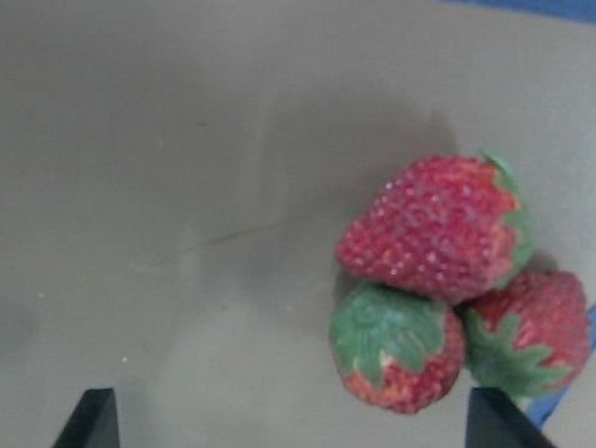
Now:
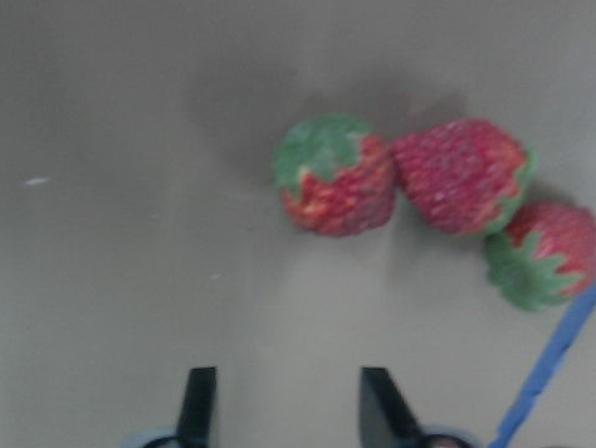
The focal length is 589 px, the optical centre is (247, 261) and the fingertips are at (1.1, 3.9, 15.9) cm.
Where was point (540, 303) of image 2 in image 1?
[521, 397]
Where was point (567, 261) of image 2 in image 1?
[553, 352]
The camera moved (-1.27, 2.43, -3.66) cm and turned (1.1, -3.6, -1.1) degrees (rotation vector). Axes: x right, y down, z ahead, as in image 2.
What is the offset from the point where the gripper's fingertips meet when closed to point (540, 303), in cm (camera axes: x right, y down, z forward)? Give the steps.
Match in image 1: (521, 397)
Lens distortion: small
Corrected for the turn = (521, 397) rotated by (-1.1, 3.6, 1.1) degrees = (566, 419)
Shift in y = 419 - 303 = 116 px
Pixels from centre = 419 - 261 = 158 px
Depth = (focal length * move down - pixels from centre * move ahead) / shift = (589 * 2.43 - 158 * (-3.66)) / 116 = (1431.27 - (-578.28)) / 116 = 2009.55 / 116 = 17.3 cm
Right of the camera = (x - centre x) * depth / focal length = (540 - 247) * 17.3 / 589 = 8.6 cm
Down from the camera = (y - centre y) * depth / focal length = (303 - 261) * 17.3 / 589 = 1.2 cm
Offset = (right, down, depth) - fingertips = (8.6, 1.2, 17.3) - (1.1, 3.9, 15.9) = (7.5, -2.7, 1.4) cm
Would closing now pinch that exact spot? no
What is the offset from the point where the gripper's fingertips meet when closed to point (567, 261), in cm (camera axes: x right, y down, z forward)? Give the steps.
Match in image 1: (553, 352)
Lens distortion: small
Corrected for the turn = (553, 352) rotated by (-1.1, 3.6, 1.1) degrees = (601, 374)
Shift in y = 374 - 261 = 113 px
Pixels from centre = 374 - 261 = 113 px
Depth = (focal length * move down - pixels from centre * move ahead) / shift = (589 * 2.43 - 113 * (-3.66)) / 113 = (1431.27 - (-413.58)) / 113 = 1844.85 / 113 = 16.3 cm
Right of the camera = (x - centre x) * depth / focal length = (567 - 247) * 16.3 / 589 = 8.9 cm
Down from the camera = (y - centre y) * depth / focal length = (261 - 261) * 16.3 / 589 = 0.0 cm
Offset = (right, down, depth) - fingertips = (8.9, 0.0, 16.3) - (1.1, 3.9, 15.9) = (7.8, -3.9, 0.4) cm
Would closing now pinch that exact spot? no
